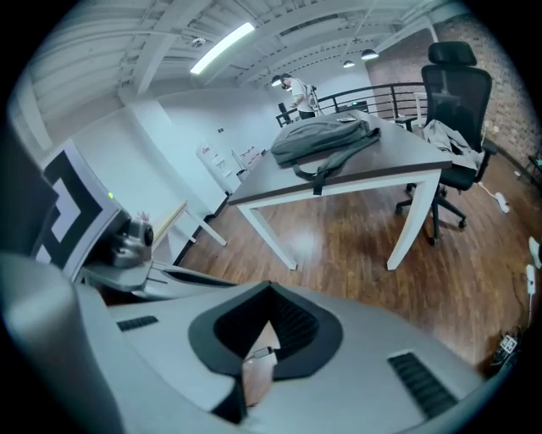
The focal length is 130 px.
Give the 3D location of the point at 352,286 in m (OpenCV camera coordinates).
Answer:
(0.568, 0.490, 0.729)

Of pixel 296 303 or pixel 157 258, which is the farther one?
pixel 157 258

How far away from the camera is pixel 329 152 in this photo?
46.1cm

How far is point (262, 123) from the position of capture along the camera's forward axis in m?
4.13

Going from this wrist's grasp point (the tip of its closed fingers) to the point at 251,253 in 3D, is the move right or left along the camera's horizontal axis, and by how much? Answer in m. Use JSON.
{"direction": "left", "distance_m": 0.210}

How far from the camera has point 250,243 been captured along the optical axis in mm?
1508

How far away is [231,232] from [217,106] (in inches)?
134.90

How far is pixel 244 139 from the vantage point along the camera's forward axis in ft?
11.38

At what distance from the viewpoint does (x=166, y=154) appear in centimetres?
163.4

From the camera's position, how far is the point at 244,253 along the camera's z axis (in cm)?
144.7

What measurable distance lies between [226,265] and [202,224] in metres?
0.57

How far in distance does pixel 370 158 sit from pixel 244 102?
16.411 feet

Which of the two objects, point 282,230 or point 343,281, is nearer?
point 343,281

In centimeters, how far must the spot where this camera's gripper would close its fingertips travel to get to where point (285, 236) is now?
124.7

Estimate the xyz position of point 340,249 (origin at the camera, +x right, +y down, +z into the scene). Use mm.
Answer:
(576, 279, 968)

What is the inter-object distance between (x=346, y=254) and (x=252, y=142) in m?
4.04

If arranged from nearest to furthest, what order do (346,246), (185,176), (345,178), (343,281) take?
(345,178), (343,281), (346,246), (185,176)

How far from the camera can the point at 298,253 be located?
1131mm

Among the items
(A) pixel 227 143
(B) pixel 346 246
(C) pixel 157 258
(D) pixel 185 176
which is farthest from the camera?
(A) pixel 227 143

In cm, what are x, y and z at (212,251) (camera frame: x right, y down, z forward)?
(-85.5, 52.0, 174.9)

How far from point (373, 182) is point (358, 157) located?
0.345 feet

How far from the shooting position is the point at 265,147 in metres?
4.19

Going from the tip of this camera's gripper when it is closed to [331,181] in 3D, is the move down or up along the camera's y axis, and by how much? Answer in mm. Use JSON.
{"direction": "up", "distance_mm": 154}

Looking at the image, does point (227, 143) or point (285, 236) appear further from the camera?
point (227, 143)

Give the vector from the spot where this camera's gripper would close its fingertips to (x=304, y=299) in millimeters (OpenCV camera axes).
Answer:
(30, 4, -30)

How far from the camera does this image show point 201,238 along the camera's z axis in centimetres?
214.7

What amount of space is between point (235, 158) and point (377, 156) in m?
3.39
